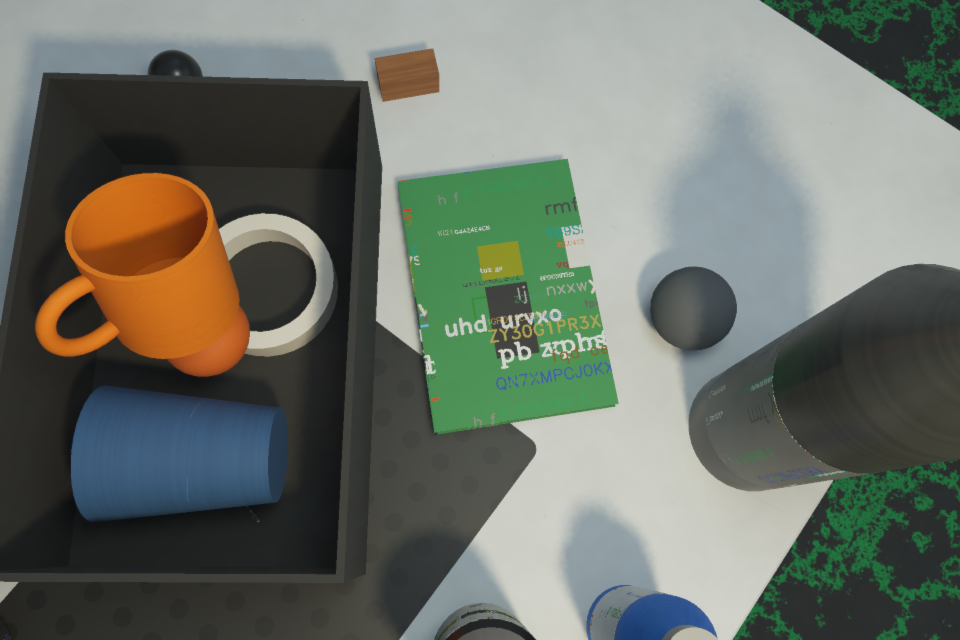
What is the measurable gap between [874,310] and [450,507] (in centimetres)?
31.2

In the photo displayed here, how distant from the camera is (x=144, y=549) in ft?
1.761

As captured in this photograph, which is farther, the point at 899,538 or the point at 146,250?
the point at 899,538

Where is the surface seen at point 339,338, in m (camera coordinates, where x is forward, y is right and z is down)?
(0.580, -0.101, 0.013)

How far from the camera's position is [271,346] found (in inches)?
21.75

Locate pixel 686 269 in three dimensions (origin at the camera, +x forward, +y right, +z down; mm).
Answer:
(559, 143, -35)

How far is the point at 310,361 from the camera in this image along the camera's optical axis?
575mm

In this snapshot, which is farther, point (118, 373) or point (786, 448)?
point (118, 373)

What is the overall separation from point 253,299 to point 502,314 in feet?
0.595

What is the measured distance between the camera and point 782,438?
43.2 cm

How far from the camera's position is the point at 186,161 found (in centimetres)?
60.5

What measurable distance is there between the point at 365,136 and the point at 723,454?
0.305 m

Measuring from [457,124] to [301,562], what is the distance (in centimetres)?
34.5

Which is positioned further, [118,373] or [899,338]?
[118,373]

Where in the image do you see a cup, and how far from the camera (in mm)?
(174,454), 477 mm

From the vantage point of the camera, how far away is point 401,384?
22.69 inches

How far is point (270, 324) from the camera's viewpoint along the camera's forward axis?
58.1 centimetres

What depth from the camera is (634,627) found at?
0.429 meters
